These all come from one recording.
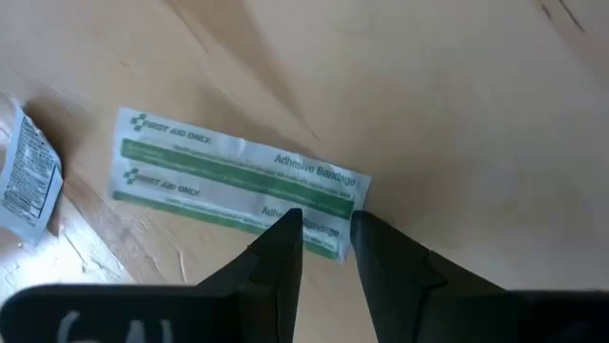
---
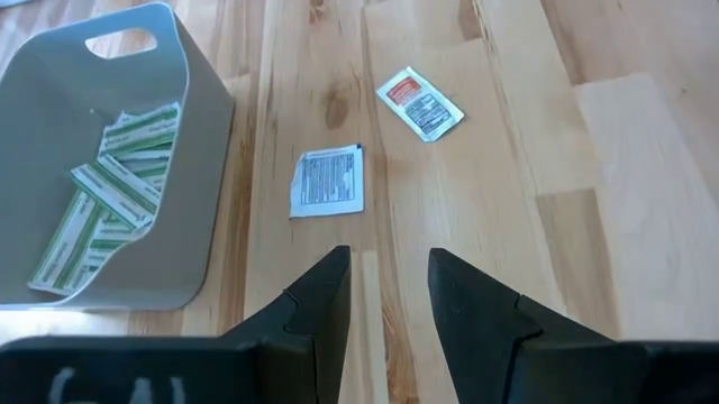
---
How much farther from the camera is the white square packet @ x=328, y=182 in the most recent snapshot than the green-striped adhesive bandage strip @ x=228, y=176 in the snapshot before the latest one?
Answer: 141 mm.
